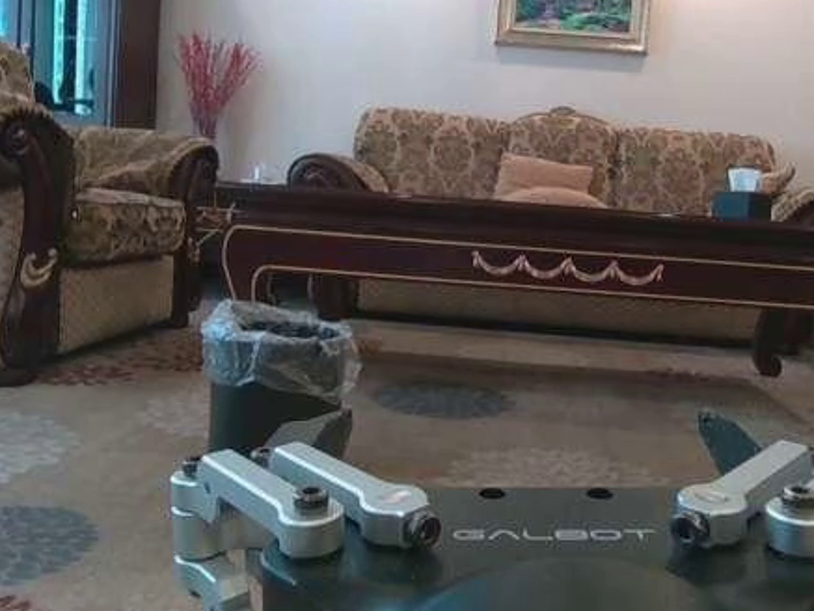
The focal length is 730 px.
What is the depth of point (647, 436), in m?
1.665
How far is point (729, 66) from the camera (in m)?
3.810
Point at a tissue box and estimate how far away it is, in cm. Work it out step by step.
Location: (751, 205)
Opposite edges: (714, 204), (772, 204)
Size in the image = 772 - 714 = 58 px
Real size: about 16.3 cm
Depth = focal length * real size / size in the image = 730 * 16.3 / 58 = 205.2 cm
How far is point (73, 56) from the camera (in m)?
3.617
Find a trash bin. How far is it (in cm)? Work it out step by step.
Location: (280, 367)
Opposite edges: (210, 378), (359, 369)
Size in the image = sqrt((359 - 210)^2 + (378 - 369)^2) = 149 px
Real size: about 23.8 cm
Depth = focal length * real size / size in the image = 730 * 23.8 / 149 = 116.6 cm
